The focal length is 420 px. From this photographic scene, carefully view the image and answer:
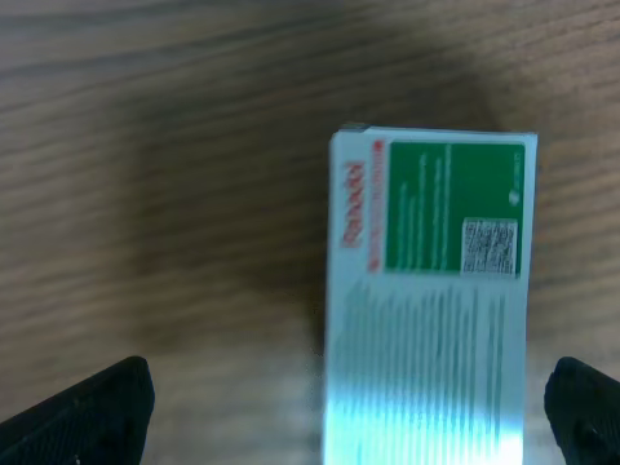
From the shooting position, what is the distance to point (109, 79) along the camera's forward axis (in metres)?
0.14

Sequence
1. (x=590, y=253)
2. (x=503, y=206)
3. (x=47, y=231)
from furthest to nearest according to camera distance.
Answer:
(x=47, y=231) → (x=590, y=253) → (x=503, y=206)

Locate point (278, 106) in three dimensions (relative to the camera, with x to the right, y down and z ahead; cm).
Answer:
(-1.0, -4.0, 13.4)

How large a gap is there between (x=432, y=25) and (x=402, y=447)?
123mm

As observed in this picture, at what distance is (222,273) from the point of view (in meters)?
0.14

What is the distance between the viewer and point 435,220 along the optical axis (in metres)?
0.10

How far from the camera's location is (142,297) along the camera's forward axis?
14.0cm

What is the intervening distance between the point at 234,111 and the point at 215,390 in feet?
0.29

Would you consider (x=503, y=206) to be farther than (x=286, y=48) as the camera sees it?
No

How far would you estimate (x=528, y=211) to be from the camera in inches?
3.88

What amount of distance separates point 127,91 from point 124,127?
0.46 inches

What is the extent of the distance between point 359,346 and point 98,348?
0.293ft

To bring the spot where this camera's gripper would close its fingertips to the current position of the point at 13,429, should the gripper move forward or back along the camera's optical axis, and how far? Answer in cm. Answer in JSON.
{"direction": "back", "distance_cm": 2.8}

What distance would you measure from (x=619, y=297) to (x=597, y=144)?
0.160ft

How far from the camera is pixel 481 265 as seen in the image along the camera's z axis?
10.0 centimetres

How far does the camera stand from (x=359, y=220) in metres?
0.10

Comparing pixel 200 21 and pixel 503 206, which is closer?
pixel 503 206

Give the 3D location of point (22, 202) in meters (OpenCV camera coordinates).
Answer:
(-0.093, -0.010, 0.145)

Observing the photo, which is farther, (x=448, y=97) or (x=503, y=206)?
(x=448, y=97)

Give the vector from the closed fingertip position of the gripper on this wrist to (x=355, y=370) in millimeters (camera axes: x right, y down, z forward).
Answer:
(4, 1, 11)

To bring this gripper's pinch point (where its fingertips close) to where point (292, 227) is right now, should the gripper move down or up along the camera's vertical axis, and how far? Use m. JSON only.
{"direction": "up", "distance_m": 0.035}

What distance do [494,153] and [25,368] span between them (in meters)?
0.16

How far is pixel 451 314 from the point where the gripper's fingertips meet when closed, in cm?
3.2

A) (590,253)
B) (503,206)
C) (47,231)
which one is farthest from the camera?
(47,231)

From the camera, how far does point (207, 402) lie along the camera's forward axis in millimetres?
138

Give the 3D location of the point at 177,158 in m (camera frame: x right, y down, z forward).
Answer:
(-0.042, -0.024, 0.138)

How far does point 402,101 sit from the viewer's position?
0.425 ft
